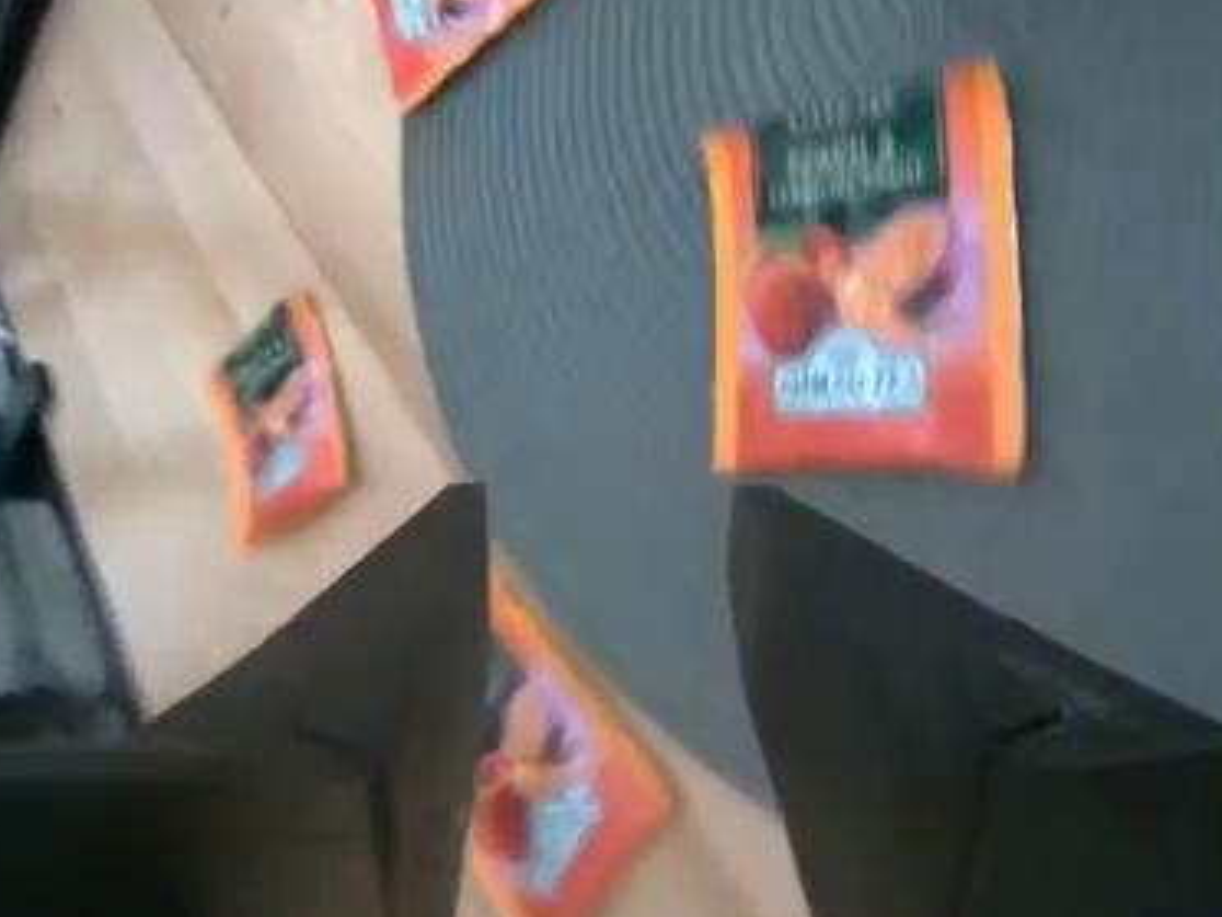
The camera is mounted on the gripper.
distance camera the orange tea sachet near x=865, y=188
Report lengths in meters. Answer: 0.215 m or so.
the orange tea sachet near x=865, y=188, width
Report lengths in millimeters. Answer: Best guess: 63 mm.
